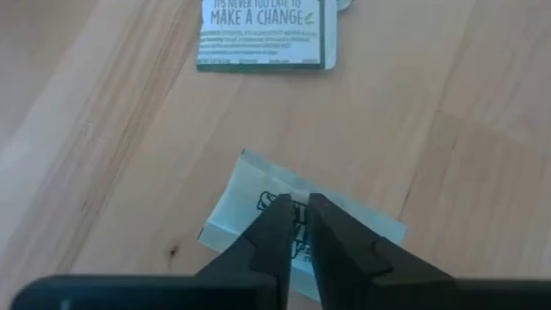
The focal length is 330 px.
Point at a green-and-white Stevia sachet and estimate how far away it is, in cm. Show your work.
Location: (269, 28)
Edge pixels: (202, 28), (335, 28)
Size in the image = 335 - 202 = 133 px
Real size ≈ 4.1 cm
Distance from the camera = focal length · real size / size in the image = 330 · 4.1 / 133 = 10.2 cm
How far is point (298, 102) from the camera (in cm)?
9.4
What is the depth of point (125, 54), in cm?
10.2
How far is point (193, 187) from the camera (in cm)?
9.4
